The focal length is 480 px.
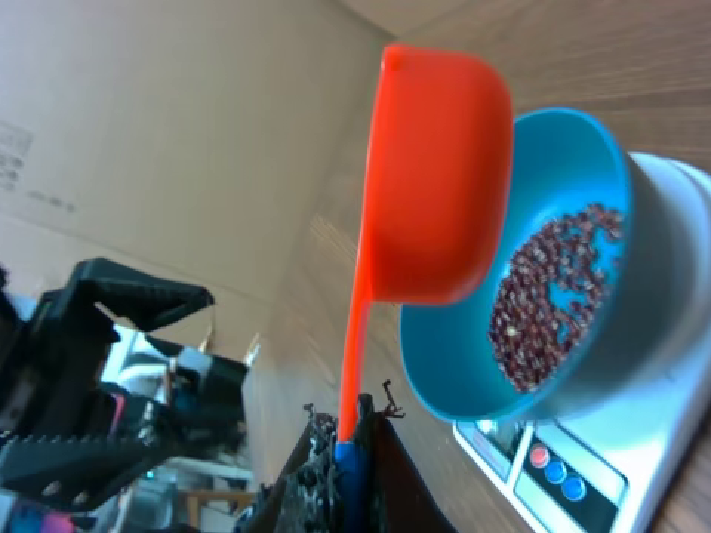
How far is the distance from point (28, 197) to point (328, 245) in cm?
57.2

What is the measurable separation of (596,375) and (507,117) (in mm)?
135

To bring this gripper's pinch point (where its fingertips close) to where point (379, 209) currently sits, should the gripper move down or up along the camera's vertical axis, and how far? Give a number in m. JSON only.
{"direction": "up", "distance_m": 0.046}

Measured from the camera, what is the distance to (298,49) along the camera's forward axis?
91.7cm

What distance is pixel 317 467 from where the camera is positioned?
0.069 m

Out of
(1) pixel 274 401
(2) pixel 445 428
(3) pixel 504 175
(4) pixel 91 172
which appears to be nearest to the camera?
(3) pixel 504 175

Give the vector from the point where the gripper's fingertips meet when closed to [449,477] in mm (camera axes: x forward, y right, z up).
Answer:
(273, 71, -128)

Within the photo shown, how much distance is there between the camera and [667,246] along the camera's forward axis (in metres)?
0.199

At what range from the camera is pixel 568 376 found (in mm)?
180

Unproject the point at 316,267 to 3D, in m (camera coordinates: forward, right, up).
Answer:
(0.858, -0.069, -0.001)

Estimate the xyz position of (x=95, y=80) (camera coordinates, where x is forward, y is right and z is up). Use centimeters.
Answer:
(86.5, -46.7, 33.4)

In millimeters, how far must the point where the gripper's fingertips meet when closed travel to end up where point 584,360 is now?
118

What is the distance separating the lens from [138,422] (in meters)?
0.289

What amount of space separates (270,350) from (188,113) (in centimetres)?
47.9

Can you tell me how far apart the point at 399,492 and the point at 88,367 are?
0.297 metres

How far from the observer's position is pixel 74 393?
0.955ft

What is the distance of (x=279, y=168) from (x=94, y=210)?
0.365 metres

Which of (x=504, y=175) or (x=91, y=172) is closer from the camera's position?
(x=504, y=175)

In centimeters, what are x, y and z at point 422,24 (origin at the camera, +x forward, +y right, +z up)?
(80.0, 11.3, 40.6)

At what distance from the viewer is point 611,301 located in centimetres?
17.1

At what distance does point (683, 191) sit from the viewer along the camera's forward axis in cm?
23.0

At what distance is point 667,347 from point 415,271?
17.8 centimetres

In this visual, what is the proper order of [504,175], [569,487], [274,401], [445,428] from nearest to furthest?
[504,175] → [569,487] → [445,428] → [274,401]

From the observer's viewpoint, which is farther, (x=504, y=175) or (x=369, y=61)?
(x=369, y=61)

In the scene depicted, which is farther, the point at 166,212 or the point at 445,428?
the point at 166,212

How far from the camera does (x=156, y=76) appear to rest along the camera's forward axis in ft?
2.891

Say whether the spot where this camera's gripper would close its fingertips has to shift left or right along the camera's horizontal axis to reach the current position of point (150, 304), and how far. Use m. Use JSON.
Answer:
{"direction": "left", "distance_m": 0.135}
